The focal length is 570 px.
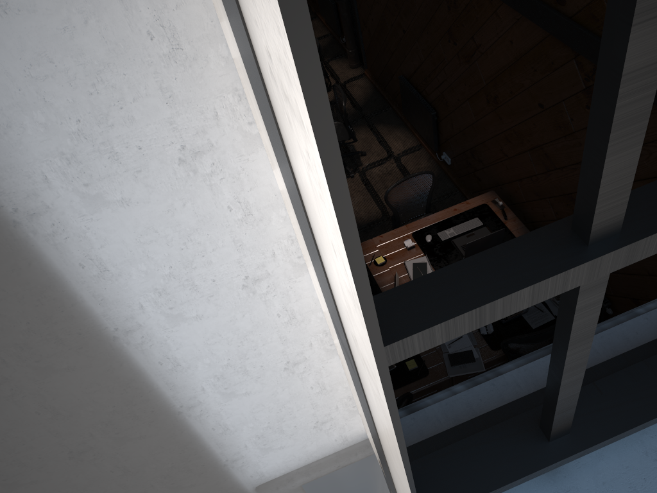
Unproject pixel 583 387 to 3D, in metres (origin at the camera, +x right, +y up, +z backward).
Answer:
(0.72, -0.40, -1.60)

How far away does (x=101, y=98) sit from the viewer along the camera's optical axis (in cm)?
87

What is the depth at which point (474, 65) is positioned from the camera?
547 centimetres

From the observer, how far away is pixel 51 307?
1.11 meters

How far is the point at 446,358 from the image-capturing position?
471 centimetres

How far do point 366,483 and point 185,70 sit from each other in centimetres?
179

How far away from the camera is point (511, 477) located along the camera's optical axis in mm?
1484

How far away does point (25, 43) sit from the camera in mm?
783

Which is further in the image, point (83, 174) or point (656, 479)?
point (656, 479)

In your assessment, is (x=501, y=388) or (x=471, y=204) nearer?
(x=501, y=388)

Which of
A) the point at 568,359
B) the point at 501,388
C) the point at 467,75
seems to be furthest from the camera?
the point at 467,75

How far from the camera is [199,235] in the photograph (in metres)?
1.11

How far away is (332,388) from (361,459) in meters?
0.53

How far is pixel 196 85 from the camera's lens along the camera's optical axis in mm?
902

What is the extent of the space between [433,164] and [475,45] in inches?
91.2

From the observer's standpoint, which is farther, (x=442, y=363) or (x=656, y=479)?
(x=442, y=363)

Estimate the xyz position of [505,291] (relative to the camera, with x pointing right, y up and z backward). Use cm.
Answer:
(29, -7, -92)

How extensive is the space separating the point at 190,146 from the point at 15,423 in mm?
812

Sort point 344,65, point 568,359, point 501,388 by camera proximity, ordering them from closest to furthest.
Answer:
point 568,359 < point 501,388 < point 344,65

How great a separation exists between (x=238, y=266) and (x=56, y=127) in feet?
1.49

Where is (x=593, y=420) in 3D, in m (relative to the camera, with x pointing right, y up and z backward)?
(0.72, -0.47, -1.54)

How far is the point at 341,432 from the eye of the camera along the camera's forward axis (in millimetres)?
1841

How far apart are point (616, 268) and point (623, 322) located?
1.21 meters
